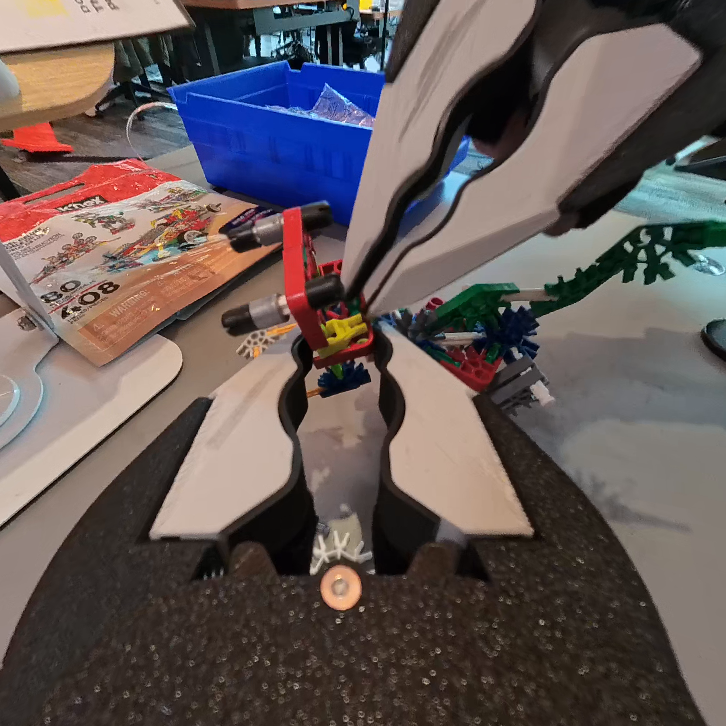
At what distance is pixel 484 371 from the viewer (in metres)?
0.15

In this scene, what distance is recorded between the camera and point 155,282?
0.938 feet

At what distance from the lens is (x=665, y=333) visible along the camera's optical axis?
297 mm

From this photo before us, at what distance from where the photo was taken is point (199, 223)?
14.64 inches

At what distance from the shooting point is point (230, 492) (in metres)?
0.07

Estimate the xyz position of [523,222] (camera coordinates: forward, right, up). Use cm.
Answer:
(10.0, 4.4, 3.9)

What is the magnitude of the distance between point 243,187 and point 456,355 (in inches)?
15.68

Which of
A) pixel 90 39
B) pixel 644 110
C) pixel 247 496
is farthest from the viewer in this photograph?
pixel 90 39

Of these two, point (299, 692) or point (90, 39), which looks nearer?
point (299, 692)

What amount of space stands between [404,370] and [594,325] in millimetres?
266

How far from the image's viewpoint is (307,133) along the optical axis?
1.090ft

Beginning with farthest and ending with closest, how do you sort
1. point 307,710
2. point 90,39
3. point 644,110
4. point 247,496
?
point 90,39 > point 644,110 > point 247,496 > point 307,710

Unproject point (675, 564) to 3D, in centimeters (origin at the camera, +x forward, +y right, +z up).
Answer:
(18.2, 15.5, -10.0)

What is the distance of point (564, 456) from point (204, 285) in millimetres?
294

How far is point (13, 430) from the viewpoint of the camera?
0.20 meters

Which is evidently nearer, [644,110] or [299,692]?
[299,692]

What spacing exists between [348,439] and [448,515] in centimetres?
15.7

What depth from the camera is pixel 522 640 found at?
0.05 meters

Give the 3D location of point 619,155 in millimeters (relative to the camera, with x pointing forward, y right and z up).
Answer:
(91, 64, 52)

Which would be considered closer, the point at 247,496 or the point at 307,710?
the point at 307,710

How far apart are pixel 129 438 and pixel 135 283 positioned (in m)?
0.14

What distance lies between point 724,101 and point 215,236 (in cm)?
36.2

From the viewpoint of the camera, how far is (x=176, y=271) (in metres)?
0.29
